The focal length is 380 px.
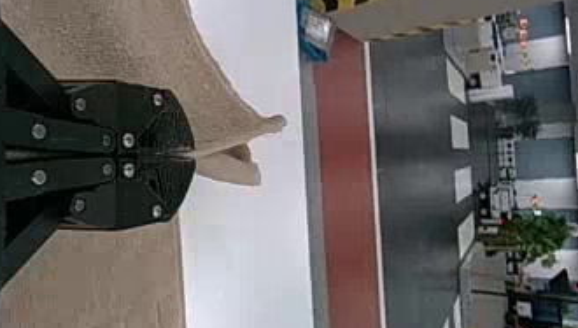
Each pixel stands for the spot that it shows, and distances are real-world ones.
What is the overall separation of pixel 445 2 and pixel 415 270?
2.828 m

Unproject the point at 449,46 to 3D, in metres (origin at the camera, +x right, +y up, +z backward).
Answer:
(2.838, 2.081, -6.436)

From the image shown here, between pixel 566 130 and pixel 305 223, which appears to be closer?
pixel 305 223

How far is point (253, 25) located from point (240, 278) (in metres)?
0.291

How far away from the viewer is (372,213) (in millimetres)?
3075

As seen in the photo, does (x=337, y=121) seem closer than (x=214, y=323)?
No

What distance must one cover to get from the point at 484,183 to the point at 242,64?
10.328 m

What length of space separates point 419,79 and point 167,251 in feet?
15.548

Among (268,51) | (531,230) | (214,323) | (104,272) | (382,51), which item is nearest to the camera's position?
(104,272)

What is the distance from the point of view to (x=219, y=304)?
39.4 cm

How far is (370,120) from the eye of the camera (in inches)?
122.59

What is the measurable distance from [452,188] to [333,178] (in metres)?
4.124

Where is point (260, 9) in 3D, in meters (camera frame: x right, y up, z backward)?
(-0.035, 0.190, -0.467)

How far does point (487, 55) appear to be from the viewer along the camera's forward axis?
24.625ft

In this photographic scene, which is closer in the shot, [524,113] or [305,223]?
[305,223]

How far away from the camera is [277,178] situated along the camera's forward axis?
0.484 metres

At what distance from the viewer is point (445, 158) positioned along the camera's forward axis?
5.682 meters

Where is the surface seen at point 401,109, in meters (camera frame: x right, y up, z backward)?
(1.192, 0.573, -3.904)

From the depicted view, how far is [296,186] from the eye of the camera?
51.7 centimetres

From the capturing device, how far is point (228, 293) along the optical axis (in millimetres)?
405

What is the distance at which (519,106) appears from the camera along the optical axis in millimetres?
13195

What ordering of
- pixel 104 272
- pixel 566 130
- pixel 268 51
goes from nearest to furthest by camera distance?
pixel 104 272, pixel 268 51, pixel 566 130

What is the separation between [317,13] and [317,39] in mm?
154
